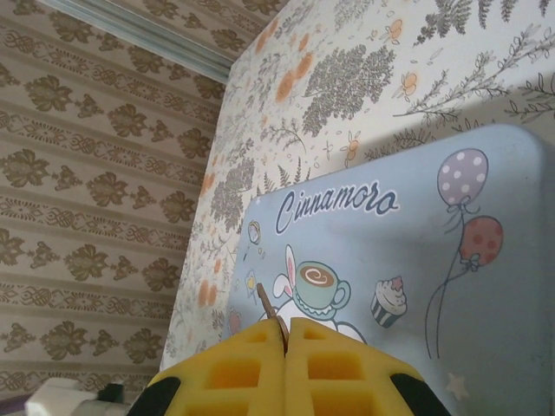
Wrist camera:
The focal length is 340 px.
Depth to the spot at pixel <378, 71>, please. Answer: Looks like 26.5cm.
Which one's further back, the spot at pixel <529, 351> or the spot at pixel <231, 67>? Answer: Probably the spot at pixel <231, 67>.
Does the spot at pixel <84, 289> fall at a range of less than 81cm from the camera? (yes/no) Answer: Yes
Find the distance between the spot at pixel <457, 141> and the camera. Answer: I'd estimate 10.0cm.
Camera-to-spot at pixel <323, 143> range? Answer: 30.8cm, roughly.
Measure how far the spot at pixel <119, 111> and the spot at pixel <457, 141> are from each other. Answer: I get 69.2cm.
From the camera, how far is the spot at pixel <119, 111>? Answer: Close to 66.1cm.
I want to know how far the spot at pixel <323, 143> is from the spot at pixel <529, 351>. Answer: 25.2cm
